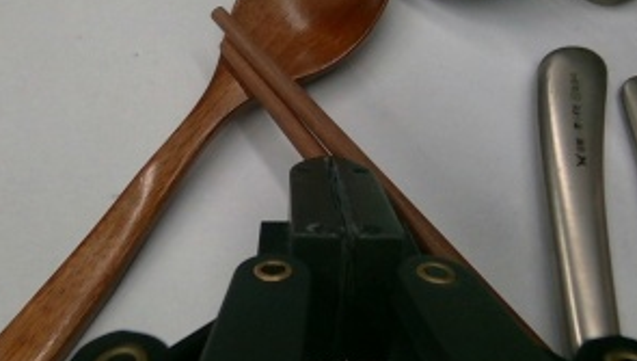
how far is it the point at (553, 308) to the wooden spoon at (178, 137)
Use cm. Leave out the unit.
9.6
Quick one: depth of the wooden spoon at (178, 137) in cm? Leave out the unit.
11.6
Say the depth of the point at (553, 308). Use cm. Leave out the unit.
11.0
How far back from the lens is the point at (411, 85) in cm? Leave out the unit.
13.5
